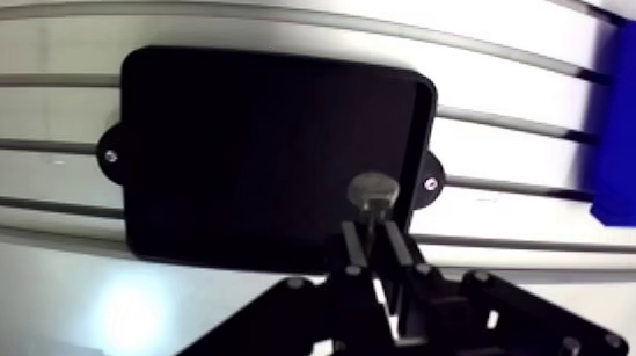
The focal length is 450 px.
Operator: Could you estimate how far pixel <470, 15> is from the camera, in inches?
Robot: It's 10.7 in away.
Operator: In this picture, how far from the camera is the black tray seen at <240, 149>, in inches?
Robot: It's about 11.2 in away.
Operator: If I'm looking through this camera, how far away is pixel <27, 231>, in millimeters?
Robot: It's about 305 mm away.
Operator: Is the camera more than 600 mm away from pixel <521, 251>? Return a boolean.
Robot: False
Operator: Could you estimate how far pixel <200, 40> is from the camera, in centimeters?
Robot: I'd say 26.6 cm.
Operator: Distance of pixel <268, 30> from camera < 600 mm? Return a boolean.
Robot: True
